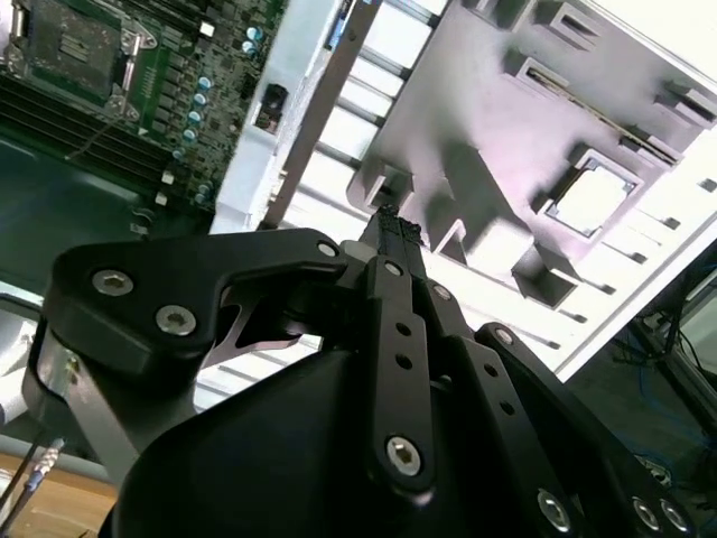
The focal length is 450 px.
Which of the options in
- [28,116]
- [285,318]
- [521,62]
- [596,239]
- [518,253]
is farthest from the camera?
[596,239]

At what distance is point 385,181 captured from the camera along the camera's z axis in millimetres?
358

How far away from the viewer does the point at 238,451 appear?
0.197ft

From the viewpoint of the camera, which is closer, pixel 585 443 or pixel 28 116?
pixel 585 443

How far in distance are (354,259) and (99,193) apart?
1.014ft

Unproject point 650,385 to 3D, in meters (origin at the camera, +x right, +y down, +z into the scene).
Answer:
(1.081, 0.435, 1.618)

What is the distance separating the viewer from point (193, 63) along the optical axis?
313mm

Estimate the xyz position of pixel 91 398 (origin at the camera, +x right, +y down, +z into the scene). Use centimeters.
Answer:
(-4.2, 2.1, 6.9)

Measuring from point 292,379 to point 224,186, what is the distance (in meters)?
0.143

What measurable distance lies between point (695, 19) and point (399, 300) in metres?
0.346

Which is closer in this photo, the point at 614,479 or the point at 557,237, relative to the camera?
the point at 614,479

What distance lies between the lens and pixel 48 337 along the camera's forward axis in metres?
0.074

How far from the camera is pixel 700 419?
0.976 metres

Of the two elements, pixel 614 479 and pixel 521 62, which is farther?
pixel 521 62

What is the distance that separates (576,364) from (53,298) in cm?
50.5

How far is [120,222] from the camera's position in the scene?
0.336m

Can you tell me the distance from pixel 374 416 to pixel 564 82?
1.023ft

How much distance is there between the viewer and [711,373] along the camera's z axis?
4.609ft

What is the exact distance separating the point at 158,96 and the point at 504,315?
36.3 centimetres

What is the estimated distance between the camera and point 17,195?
305 mm

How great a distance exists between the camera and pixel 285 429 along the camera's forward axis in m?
0.067

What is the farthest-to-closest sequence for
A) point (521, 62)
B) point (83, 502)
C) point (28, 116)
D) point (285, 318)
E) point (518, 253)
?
point (83, 502) > point (28, 116) > point (521, 62) > point (518, 253) > point (285, 318)

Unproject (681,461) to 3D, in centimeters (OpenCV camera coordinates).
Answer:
(136.4, 81.5, 184.3)
